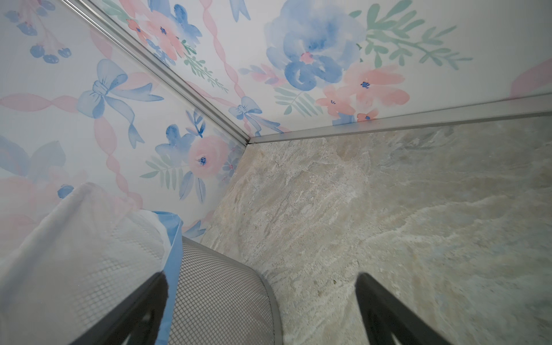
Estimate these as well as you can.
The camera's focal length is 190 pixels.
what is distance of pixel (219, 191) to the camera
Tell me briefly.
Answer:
Pixel (219, 191) sits 26.6 in from the camera.
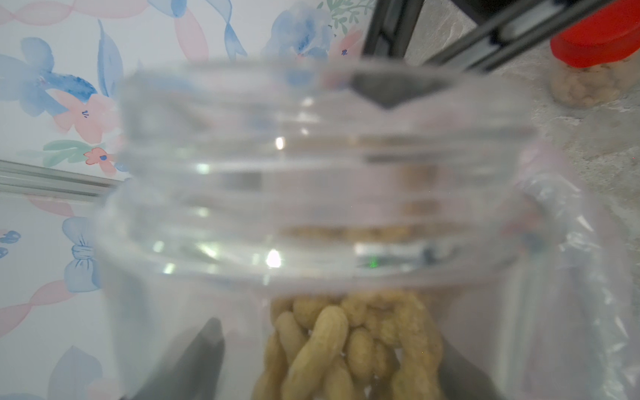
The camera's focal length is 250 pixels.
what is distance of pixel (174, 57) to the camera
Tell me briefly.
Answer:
Pixel (174, 57) sits 16.0 in from the camera.
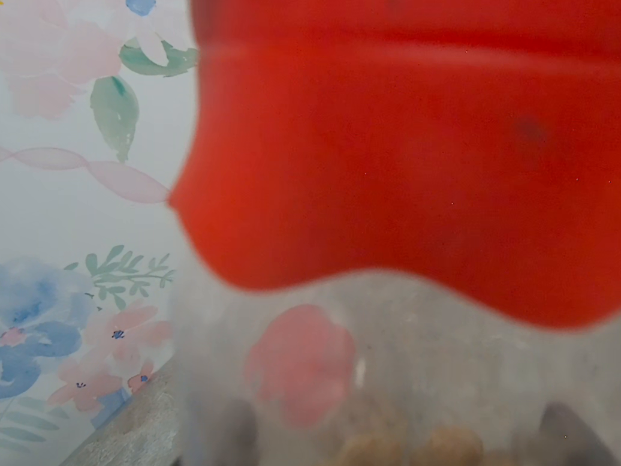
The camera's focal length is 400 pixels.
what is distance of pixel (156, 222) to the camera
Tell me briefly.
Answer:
Pixel (156, 222) sits 22.1 in from the camera.
